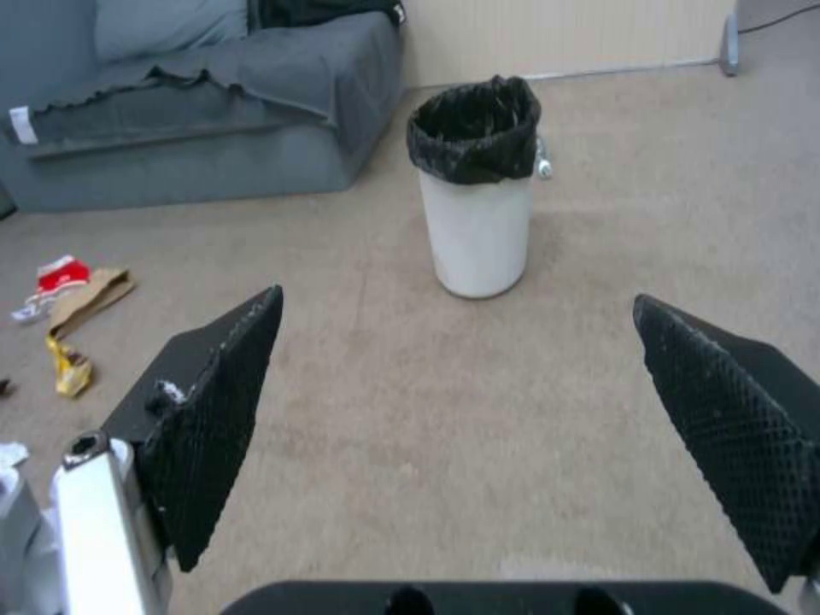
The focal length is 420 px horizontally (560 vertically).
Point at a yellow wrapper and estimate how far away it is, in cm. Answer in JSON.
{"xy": [70, 368], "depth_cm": 88.6}
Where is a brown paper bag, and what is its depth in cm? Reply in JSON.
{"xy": [90, 297], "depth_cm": 104.0}
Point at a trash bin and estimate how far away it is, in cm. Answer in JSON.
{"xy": [474, 222], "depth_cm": 75.7}
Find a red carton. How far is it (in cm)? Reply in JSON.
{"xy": [61, 273], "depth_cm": 116.3}
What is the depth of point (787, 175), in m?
0.935
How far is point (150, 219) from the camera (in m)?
1.387
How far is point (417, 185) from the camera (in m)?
1.203
